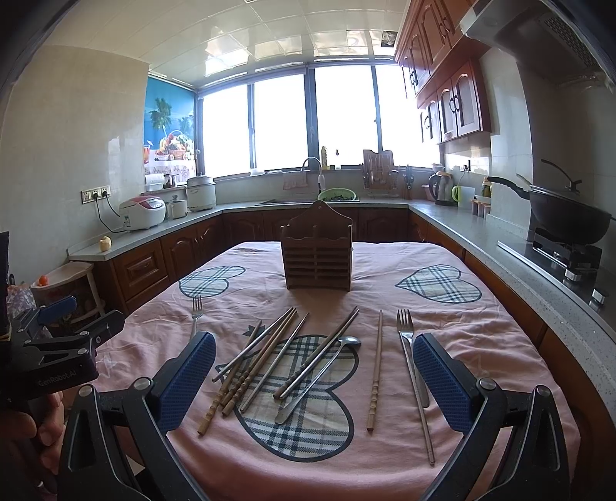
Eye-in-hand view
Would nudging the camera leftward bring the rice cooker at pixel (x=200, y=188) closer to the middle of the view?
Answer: Yes.
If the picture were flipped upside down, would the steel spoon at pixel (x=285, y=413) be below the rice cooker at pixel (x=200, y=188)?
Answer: No.
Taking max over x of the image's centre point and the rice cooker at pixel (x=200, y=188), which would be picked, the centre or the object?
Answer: The centre.
